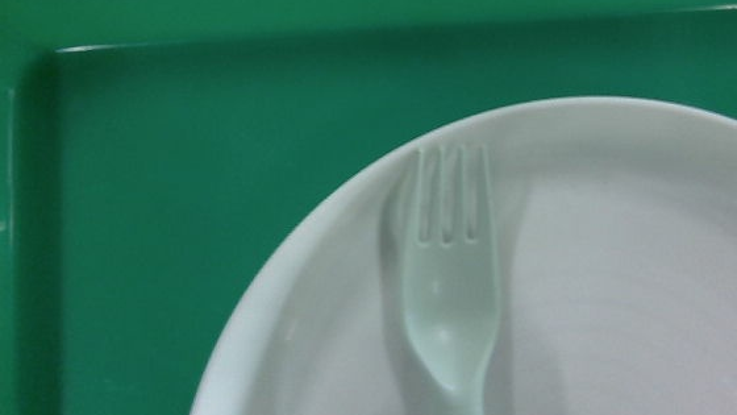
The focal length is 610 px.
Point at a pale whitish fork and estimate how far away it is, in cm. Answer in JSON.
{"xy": [449, 248], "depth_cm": 14.9}
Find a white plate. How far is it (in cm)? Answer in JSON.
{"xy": [671, 237], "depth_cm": 15.3}
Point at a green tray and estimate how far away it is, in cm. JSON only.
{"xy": [212, 59], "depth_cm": 16.3}
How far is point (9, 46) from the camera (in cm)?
15.5
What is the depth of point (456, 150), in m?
0.149
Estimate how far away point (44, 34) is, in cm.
15.6
